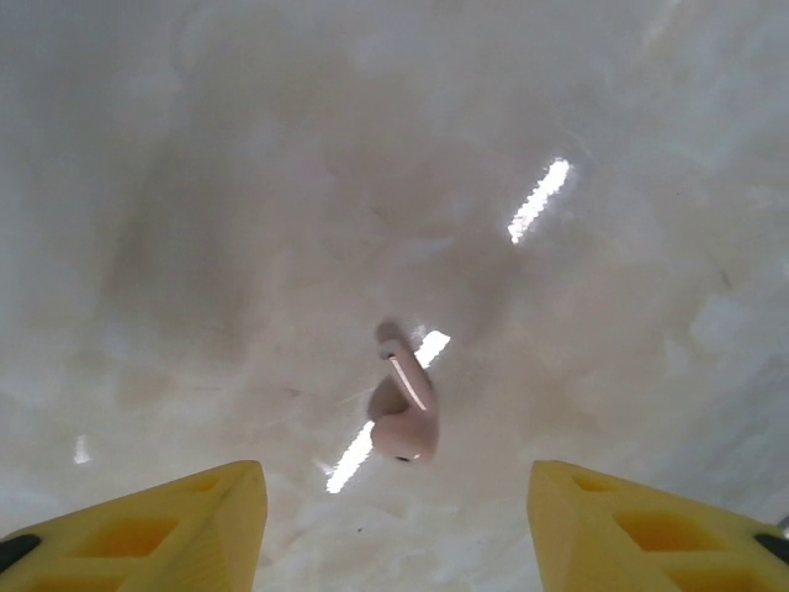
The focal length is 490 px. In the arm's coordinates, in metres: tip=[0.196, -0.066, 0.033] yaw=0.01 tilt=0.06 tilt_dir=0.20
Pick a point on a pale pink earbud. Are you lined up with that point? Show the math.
Pale pink earbud: at (403, 437)
Going straight down, the gripper lands at: (390, 397)
Gap right in the picture ≈ 0.003 m
Gap up in the picture ≈ -0.010 m
Picture right, in the arm's axes = (cos(yaw), sin(yaw)) = (cos(0.01), sin(0.01)) = (1.000, 0.010)
Picture up, in the arm's axes = (-sin(yaw), cos(yaw)) = (-0.010, 1.000)
Move = gap right × picture right + gap up × picture up = 0.003 × (1.000, 0.010) + (-0.010) × (-0.010, 1.000) = (0.003, -0.010) m
New position = tip + move = (0.196, -0.066) + (0.003, -0.010) = (0.199, -0.076) m
Length of the move = √(0.003² + (-0.010)²) = 0.010 m
Lined up (within 0.02 m)? 0.010 < 0.02, so yes
